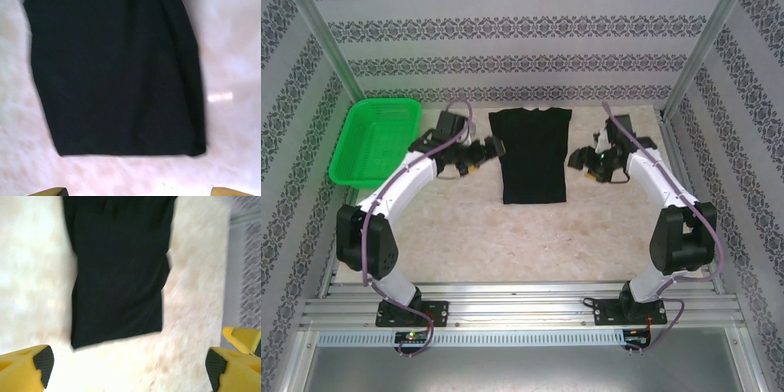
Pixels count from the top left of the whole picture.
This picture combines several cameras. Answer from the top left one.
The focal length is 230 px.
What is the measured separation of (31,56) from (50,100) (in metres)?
0.070

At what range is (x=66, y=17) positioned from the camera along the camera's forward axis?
291 mm

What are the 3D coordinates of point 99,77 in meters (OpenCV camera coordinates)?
(-0.035, -0.023, 0.268)

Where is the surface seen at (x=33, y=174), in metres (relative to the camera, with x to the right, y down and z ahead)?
(-0.179, 0.141, 0.415)

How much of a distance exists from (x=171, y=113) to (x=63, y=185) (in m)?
0.241

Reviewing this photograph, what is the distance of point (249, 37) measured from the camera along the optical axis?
18.8cm

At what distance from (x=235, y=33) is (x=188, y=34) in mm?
40

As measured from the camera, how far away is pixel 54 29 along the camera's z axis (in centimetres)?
30.7

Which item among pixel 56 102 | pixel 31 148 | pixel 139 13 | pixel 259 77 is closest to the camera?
pixel 259 77

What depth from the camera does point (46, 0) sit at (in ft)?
1.016

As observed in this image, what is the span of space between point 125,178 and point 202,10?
0.209 meters

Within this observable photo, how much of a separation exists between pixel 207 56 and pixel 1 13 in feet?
1.191

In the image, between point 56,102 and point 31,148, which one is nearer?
point 56,102

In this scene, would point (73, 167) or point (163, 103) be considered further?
point (73, 167)

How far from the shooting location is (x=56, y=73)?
1.019 feet

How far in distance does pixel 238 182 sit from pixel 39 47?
0.299m

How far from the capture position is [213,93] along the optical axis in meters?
0.210

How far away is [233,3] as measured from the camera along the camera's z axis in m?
0.192

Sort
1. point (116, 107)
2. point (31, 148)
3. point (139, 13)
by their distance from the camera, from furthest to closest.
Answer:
point (31, 148) > point (116, 107) > point (139, 13)

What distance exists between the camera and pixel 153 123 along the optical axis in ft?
0.775

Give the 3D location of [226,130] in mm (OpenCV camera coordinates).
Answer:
(89, 30, 206)

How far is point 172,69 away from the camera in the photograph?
0.721ft

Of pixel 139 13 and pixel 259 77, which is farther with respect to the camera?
pixel 139 13
